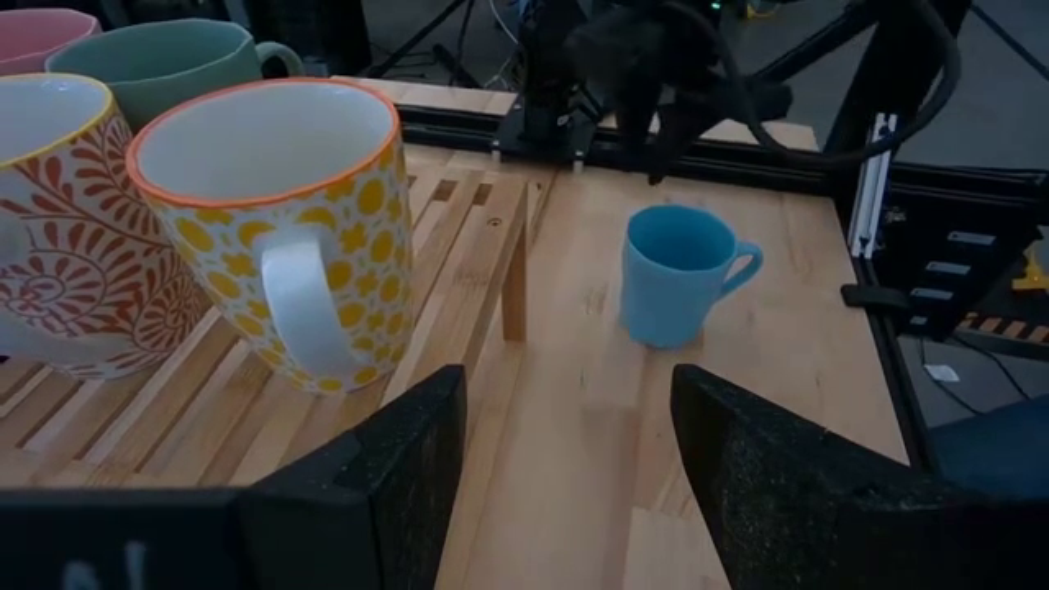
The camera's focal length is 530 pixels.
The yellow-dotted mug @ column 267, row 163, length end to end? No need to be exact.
I'd say 5 in.
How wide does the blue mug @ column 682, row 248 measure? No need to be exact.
roughly 5 in
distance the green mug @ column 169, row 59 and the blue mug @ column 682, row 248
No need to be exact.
I'd say 15 in.
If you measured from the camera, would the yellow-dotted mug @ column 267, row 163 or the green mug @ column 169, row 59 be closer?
It looks like the yellow-dotted mug is nearer.
